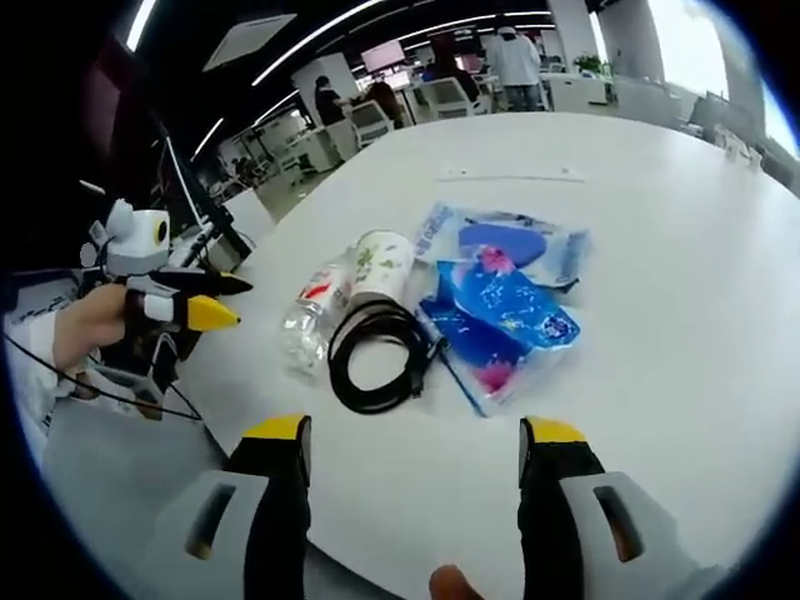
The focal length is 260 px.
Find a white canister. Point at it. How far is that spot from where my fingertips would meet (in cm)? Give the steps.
Where the fingertips would meet: at (435, 411), depth ≈ 12.8 cm
White canister: at (384, 253), depth ≈ 27.2 cm
Ahead = object depth - fingertip depth = 27.2 - 12.8 = 14.4 cm
Right of the fingertips ≈ -4.1 cm
Down from the fingertips ≈ -10.9 cm
Distance = √(ahead² + right² + down²) = √(14.4² + (-4.1)² + (-10.9)²) = 18.5 cm
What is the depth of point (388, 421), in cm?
21.4
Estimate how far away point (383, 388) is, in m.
0.227
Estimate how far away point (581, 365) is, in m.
0.185
